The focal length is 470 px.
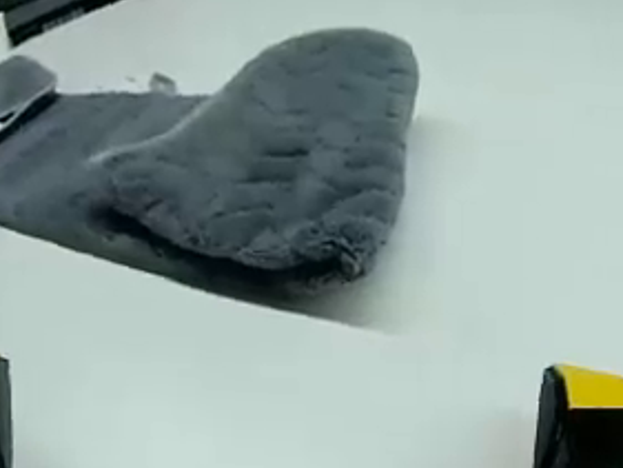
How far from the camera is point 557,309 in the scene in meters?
0.164

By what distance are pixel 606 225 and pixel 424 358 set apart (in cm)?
11.6

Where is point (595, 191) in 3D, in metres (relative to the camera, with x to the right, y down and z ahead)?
(0.149, -0.016, 0.214)

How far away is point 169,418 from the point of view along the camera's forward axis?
0.481ft

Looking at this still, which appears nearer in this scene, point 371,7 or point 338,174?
point 338,174

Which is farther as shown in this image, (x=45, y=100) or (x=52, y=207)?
(x=45, y=100)

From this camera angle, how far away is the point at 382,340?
6.54 inches

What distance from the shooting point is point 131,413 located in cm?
14.8

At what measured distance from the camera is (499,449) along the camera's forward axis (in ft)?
0.413

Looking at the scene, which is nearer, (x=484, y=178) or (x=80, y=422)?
(x=80, y=422)

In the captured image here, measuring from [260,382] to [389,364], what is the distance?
4.4cm

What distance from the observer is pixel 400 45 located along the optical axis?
10.28 inches

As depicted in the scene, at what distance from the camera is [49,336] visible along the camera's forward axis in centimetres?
17.6

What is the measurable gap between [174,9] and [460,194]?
0.698 m

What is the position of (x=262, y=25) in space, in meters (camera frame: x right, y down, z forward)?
(-0.059, -0.261, 0.547)

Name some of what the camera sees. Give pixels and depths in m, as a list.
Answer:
- towel (236, 147): 0.219 m

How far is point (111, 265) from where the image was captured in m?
0.212

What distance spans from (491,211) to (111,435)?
187 mm
